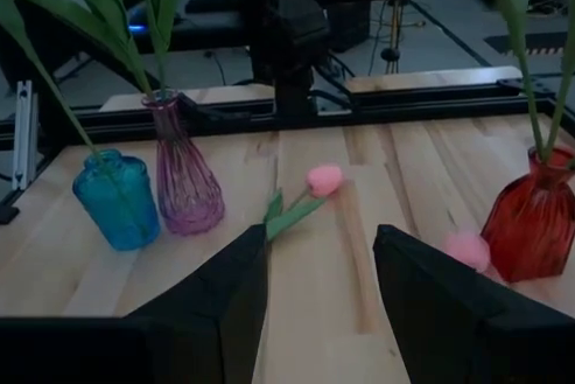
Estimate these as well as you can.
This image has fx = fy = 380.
Using camera axes x right, y down, z forward, what displacement in centimeters would take the gripper's fingertips to the pink flower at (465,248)? Answer: (14.0, 4.4, 21.4)
With the camera at the origin and axes x right, y down, z forward, what are the coordinates of the red vase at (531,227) in centimeters? Answer: (19.0, 4.1, 29.6)
